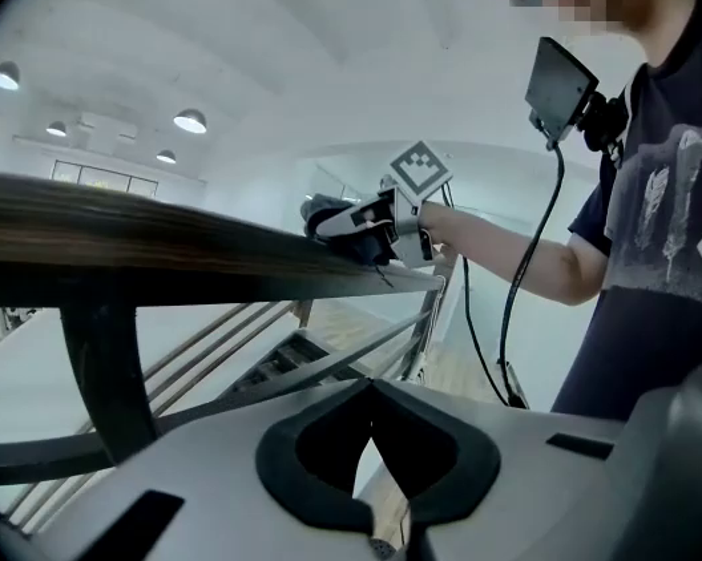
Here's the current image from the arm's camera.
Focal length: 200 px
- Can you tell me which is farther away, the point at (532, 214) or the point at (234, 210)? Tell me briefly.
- The point at (234, 210).
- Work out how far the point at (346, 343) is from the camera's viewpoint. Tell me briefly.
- 223 cm from the camera.
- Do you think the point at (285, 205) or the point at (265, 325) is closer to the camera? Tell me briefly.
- The point at (265, 325).
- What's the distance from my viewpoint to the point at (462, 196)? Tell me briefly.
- Depth: 286 cm.
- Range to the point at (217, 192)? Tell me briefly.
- It's 443 cm away.
